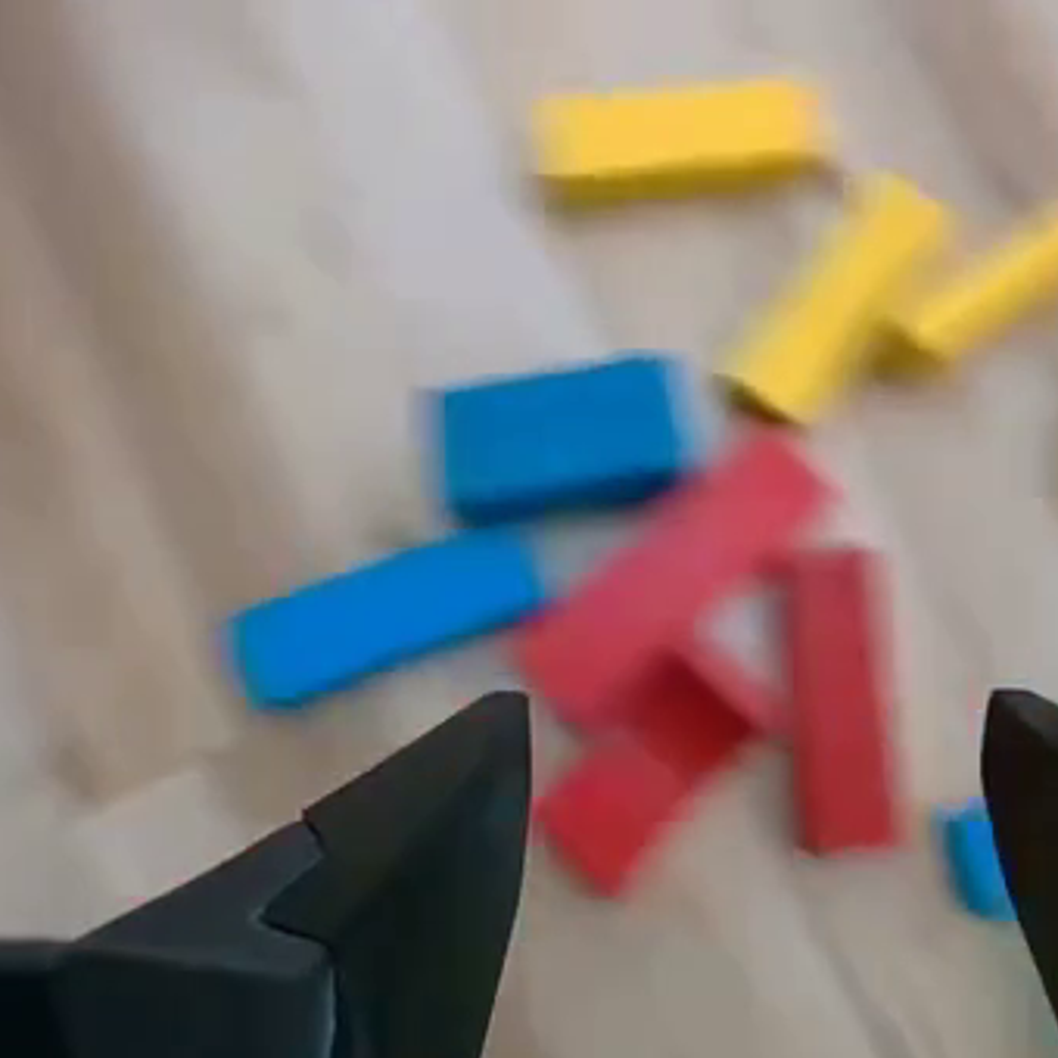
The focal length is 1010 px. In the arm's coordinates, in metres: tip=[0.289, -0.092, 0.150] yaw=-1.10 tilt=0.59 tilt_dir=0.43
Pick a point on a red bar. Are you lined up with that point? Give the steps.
Red bar: pixel (723, 527)
Going straight down, the gripper lands at: (688, 777)
Error right in the picture ~ 0.008 m
Error up in the picture ~ 0.062 m
Picture right, in the arm's axes = (cos(yaw), sin(yaw)) = (cos(-1.10), sin(-1.10)) = (0.454, -0.891)
Picture up, in the arm's axes = (-sin(yaw), cos(yaw)) = (0.891, 0.454)
Move = error right * picture right + error up * picture up = 0.008 * (0.454, -0.891) + 0.062 * (0.891, 0.454) = (0.059, 0.021) m
Goal = tip + move = (0.289, -0.092) + (0.059, 0.021) = (0.348, -0.071) m
Length of the move = sqrt(0.059**2 + 0.021**2) = 0.063 m
Lined up (within 0.02 m)? 0.063 >= 0.02, so no
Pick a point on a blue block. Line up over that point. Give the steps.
Blue block: pixel (452, 589)
Going straight down, the gripper lands at: (688, 777)
Error right in the picture ~ -0.059 m
Error up in the picture ~ 0.045 m
Picture right, in the arm's axes = (cos(yaw), sin(yaw)) = (cos(-1.10), sin(-1.10)) = (0.454, -0.891)
Picture up, in the arm's axes = (-sin(yaw), cos(yaw)) = (0.891, 0.454)
Move = error right * picture right + error up * picture up = -0.059 * (0.454, -0.891) + 0.045 * (0.891, 0.454) = (0.013, 0.073) m
Goal = tip + move = (0.289, -0.092) + (0.013, 0.073) = (0.302, -0.019) m
Length of the move = sqrt(0.013**2 + 0.073**2) = 0.074 m
Lined up already (within 0.02 m)? 0.074 >= 0.02, so no
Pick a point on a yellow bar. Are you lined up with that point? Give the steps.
Yellow bar: pixel (801, 356)
Going straight down, the gripper lands at: (688, 777)
Error right in the picture ~ 0.029 m
Error up in the picture ~ 0.109 m
Picture right, in the arm's axes = (cos(yaw), sin(yaw)) = (cos(-1.10), sin(-1.10)) = (0.454, -0.891)
Picture up, in the arm's axes = (-sin(yaw), cos(yaw)) = (0.891, 0.454)
Move = error right * picture right + error up * picture up = 0.029 * (0.454, -0.891) + 0.109 * (0.891, 0.454) = (0.110, 0.024) m
Goal = tip + move = (0.289, -0.092) + (0.110, 0.024) = (0.399, -0.068) m
Length of the move = sqrt(0.110**2 + 0.024**2) = 0.113 m
Lined up (within 0.02 m)? 0.113 >= 0.02, so no
